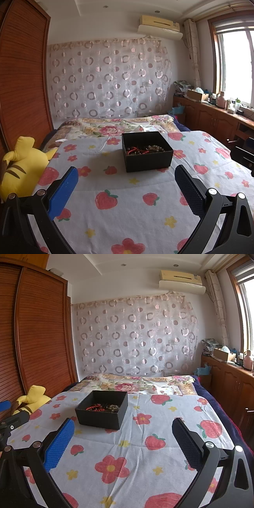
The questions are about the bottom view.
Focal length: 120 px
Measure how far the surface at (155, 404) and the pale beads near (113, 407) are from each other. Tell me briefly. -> approx 15.2 centimeters
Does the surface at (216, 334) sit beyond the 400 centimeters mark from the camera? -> no
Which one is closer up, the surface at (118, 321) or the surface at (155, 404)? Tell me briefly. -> the surface at (155, 404)
